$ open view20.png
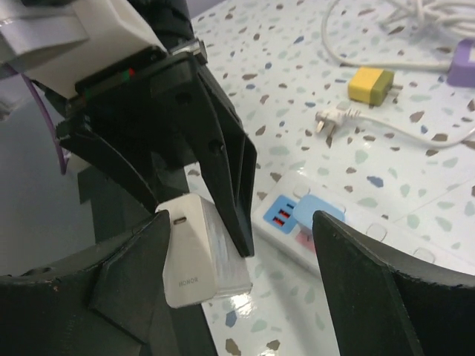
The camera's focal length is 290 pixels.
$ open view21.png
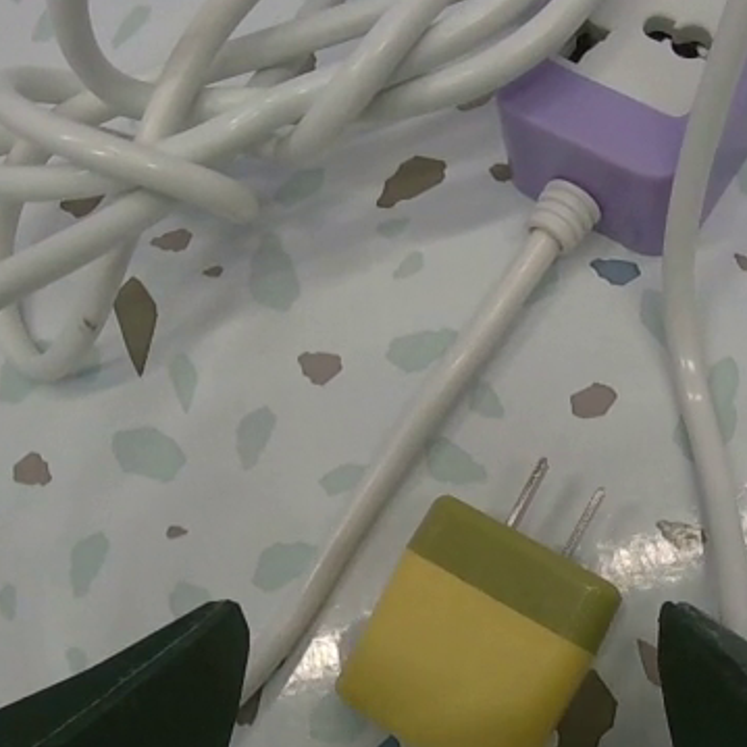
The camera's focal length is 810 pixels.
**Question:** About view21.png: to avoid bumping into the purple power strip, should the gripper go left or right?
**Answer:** left

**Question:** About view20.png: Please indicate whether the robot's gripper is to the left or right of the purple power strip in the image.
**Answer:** left

